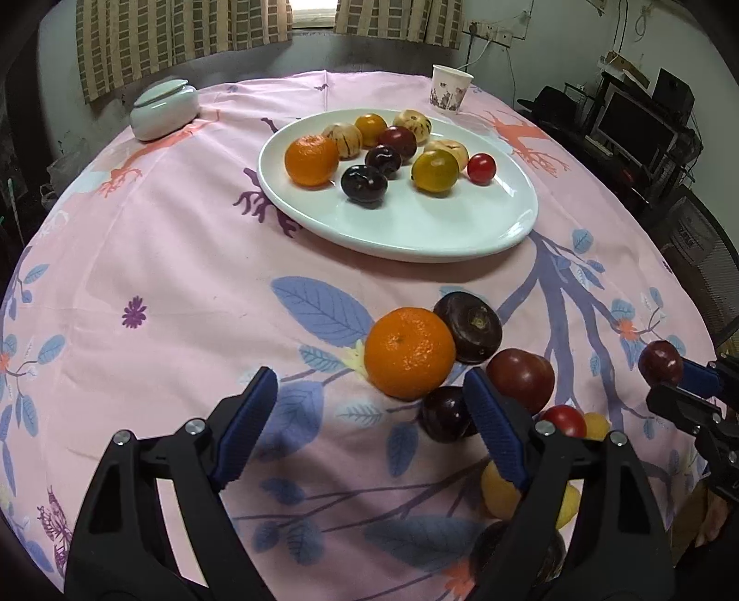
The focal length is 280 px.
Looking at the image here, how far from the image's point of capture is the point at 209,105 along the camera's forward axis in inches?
15.76

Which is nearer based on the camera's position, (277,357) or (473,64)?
(277,357)

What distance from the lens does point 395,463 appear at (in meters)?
0.119

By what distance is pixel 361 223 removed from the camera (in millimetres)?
209

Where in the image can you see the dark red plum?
(661,363)

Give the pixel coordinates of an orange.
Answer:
(409, 354)

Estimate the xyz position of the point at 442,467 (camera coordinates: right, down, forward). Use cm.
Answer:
(3.6, 8.6, 11.9)

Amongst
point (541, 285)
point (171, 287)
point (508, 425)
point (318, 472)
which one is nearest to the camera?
point (508, 425)

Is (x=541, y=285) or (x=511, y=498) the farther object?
(x=541, y=285)

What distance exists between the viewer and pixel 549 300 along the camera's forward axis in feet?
0.615

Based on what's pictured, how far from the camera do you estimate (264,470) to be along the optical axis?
11.1cm

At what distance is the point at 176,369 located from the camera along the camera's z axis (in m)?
0.135

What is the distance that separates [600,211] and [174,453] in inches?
17.51

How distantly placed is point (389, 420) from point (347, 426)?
2.1cm

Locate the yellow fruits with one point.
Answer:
(499, 490)

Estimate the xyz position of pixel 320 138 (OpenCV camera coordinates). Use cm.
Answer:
(-4.2, -13.1, 21.3)

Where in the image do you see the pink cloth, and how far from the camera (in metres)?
(185, 278), 0.172 metres

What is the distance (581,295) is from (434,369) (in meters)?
0.166

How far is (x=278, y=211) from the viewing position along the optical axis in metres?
0.218

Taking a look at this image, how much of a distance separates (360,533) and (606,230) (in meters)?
0.376

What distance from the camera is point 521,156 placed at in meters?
0.328
